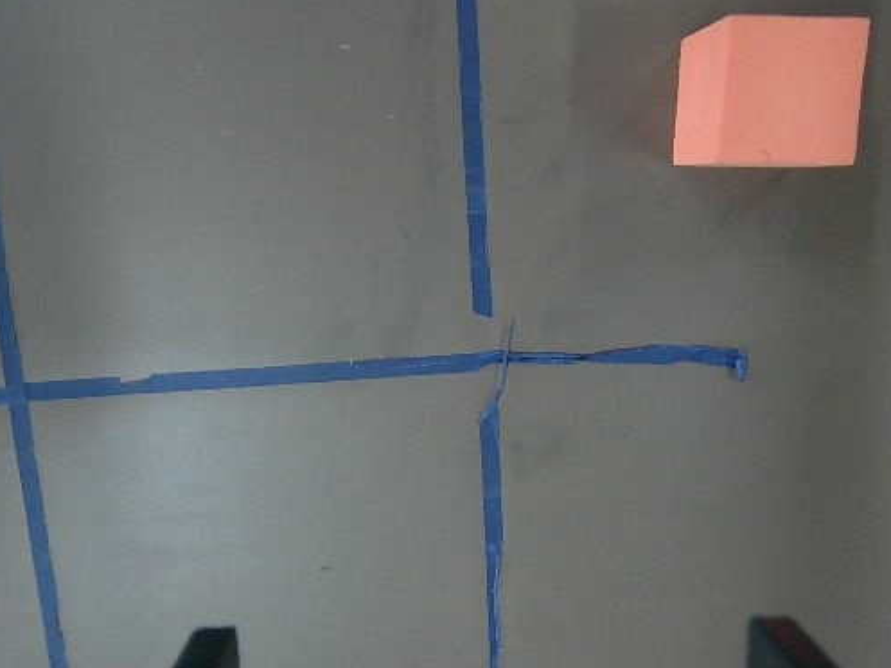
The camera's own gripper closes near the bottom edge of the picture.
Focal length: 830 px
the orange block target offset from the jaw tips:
131 mm right; 141 mm up; 205 mm forward
